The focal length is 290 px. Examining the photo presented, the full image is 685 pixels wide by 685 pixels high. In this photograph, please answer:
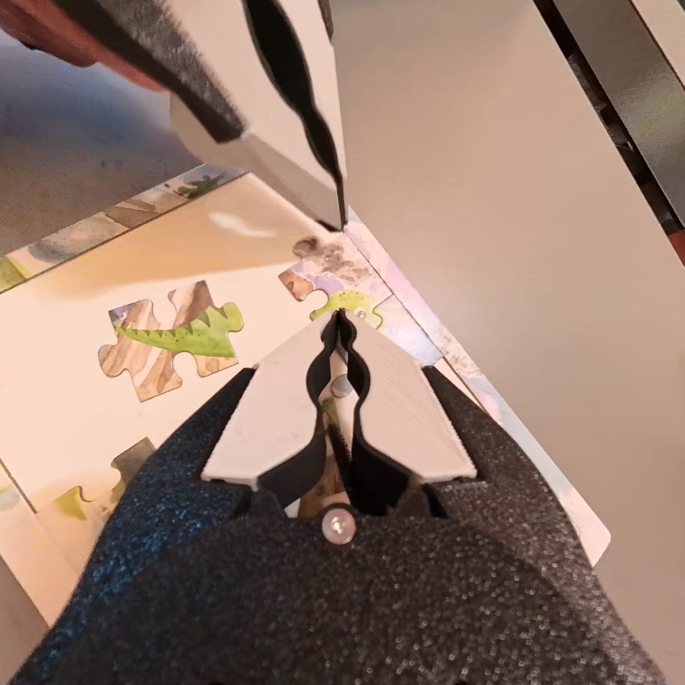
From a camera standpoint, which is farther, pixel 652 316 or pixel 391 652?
pixel 652 316

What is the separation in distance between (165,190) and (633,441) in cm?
30.9

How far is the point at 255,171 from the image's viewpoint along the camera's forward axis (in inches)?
4.22

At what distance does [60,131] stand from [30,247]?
6.6 cm

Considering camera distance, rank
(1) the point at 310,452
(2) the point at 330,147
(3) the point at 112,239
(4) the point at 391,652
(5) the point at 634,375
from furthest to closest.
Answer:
(5) the point at 634,375
(3) the point at 112,239
(2) the point at 330,147
(1) the point at 310,452
(4) the point at 391,652

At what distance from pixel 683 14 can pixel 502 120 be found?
27.3 centimetres

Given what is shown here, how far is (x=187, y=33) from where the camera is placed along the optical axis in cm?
7.2

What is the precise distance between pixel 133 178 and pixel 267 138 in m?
0.105

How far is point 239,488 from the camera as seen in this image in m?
0.061

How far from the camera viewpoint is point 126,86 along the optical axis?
0.530 feet

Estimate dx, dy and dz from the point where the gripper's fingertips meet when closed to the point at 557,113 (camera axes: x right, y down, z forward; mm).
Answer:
(166, -160, 69)

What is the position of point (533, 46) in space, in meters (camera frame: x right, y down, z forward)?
(0.153, -0.238, 0.231)

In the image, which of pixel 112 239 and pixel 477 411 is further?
pixel 112 239

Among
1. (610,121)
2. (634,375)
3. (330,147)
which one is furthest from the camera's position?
(610,121)

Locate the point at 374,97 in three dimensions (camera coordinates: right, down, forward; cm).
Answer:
(2.1, -16.4, 19.2)

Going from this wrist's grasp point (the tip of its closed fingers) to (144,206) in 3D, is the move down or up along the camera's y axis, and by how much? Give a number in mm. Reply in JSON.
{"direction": "up", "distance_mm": 56}

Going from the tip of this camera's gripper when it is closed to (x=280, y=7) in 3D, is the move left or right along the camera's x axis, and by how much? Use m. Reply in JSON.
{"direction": "left", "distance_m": 0.019}

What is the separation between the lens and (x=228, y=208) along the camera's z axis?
15.9 cm

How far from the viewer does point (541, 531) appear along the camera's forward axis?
0.177 feet

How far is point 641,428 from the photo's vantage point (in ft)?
0.586

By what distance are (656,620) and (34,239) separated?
1.233 ft

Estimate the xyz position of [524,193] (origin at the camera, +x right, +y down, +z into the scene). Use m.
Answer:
(0.126, -0.103, 0.199)

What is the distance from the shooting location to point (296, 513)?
0.439ft

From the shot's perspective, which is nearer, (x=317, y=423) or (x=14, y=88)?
(x=317, y=423)

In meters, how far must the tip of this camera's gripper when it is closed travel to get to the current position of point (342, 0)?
0.233

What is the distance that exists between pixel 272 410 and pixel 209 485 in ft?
0.077

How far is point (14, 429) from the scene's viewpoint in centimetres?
12.2
